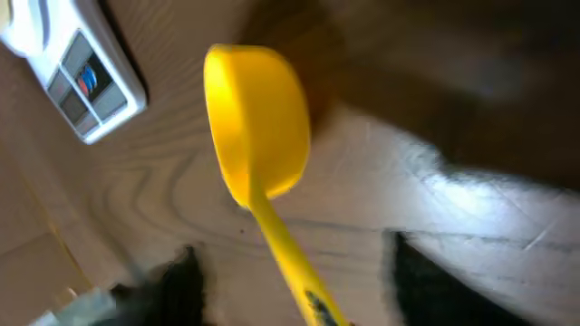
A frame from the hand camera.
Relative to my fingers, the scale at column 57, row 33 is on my left.
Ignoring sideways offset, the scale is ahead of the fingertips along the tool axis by 16.1 centimetres.
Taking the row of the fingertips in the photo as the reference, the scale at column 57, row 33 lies above it.
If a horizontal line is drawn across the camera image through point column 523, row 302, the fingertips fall above it.
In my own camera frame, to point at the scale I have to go up.
